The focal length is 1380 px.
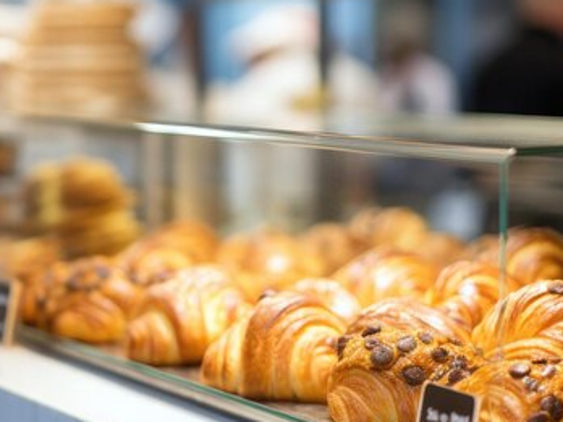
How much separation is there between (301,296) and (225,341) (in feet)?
0.41

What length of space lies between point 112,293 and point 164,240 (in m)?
0.32

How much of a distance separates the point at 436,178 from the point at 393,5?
168 inches

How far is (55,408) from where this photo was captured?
2.02m

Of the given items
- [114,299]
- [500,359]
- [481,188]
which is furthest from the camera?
[481,188]

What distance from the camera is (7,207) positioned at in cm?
295

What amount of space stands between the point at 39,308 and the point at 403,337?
0.98 meters

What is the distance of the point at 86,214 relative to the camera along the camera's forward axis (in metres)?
2.79

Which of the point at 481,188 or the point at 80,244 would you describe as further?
the point at 481,188

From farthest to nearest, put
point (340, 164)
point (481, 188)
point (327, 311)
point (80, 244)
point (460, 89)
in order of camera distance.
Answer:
point (460, 89)
point (481, 188)
point (340, 164)
point (80, 244)
point (327, 311)

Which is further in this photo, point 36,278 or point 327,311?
point 36,278

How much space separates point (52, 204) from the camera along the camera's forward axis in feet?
9.26

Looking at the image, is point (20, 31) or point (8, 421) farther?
point (20, 31)

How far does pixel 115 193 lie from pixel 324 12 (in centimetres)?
142

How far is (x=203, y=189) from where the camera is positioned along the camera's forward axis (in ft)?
9.65

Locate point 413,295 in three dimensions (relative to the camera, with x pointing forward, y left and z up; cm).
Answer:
(195, -19, -12)

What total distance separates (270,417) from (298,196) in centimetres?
148

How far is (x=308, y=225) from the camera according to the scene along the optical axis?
306cm

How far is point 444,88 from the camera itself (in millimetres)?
8509

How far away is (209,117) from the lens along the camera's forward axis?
2.57 m

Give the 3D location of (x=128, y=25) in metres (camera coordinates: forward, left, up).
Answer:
(3.57, 0.40, 0.48)

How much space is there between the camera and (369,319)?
1746mm

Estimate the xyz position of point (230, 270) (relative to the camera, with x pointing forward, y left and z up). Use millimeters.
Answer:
(2318, 85, -100)
